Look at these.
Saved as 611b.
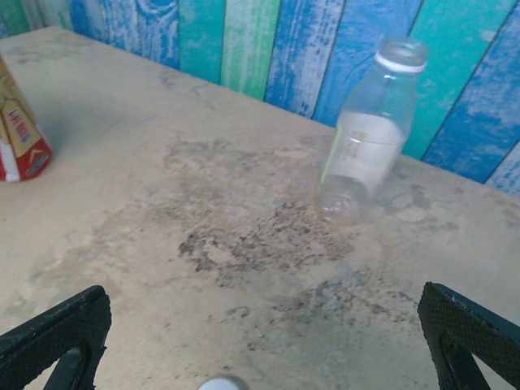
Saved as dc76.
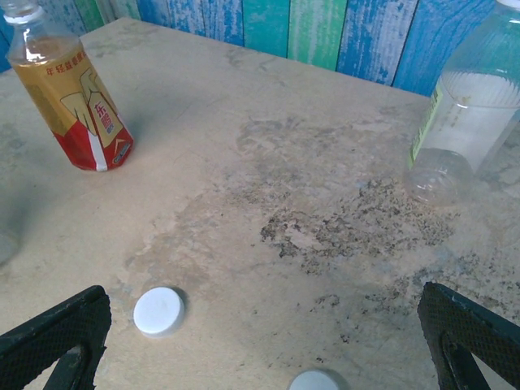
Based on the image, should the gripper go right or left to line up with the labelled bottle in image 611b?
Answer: Right.
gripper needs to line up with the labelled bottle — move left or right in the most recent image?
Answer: Left.
